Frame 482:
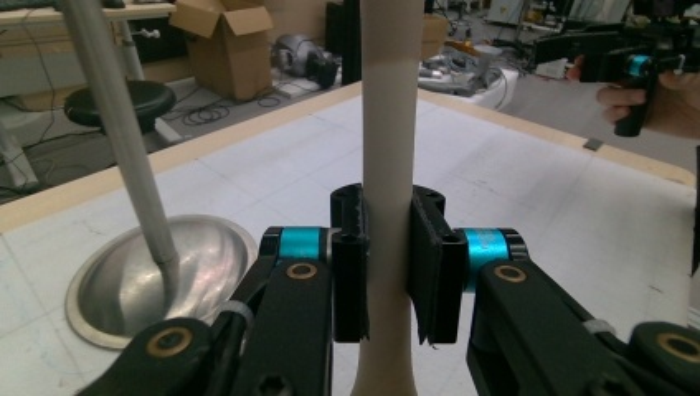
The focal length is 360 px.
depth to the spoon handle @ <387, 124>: 8.2 centimeters
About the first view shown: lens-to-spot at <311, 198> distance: 40.4 centimeters
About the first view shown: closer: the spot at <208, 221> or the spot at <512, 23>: the spot at <208, 221>
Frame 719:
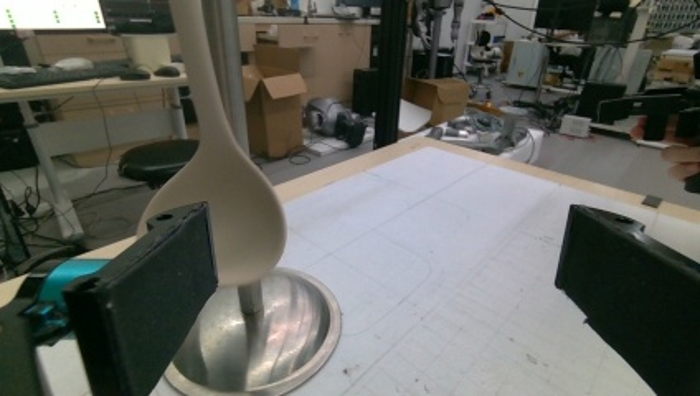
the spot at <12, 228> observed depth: 133.0 centimeters
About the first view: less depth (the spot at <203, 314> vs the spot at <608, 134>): the spot at <203, 314>
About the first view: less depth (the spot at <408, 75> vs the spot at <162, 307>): the spot at <408, 75>
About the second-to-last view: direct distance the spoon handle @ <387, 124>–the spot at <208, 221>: 31.4 centimeters
